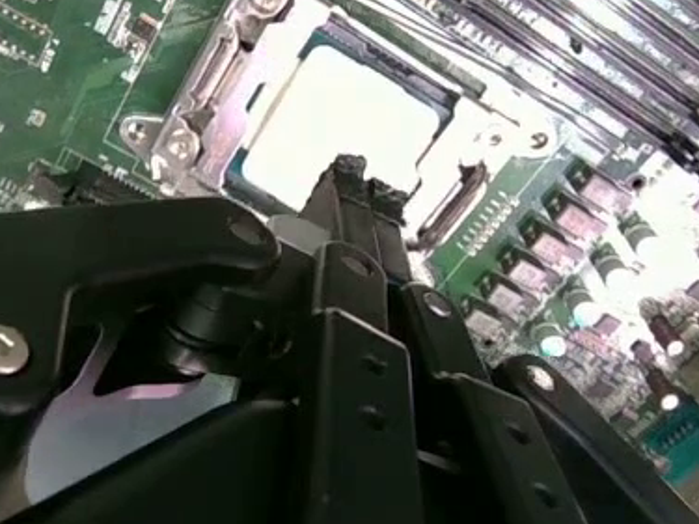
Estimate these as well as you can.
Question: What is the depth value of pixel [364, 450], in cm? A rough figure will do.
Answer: Measured from the camera, pixel [364, 450] is 8 centimetres away.

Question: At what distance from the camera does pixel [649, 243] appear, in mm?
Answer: Along the camera's viewing axis, pixel [649, 243] is 213 millimetres out.

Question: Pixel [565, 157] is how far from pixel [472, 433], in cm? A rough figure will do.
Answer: The 3D distance between pixel [472, 433] and pixel [565, 157] comes to 13 centimetres.

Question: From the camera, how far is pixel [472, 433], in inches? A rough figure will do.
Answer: Measured from the camera, pixel [472, 433] is 4 inches away.

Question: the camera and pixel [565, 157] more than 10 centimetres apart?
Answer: Yes

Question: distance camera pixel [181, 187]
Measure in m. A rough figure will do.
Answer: The distance between the lens and pixel [181, 187] is 0.21 metres.

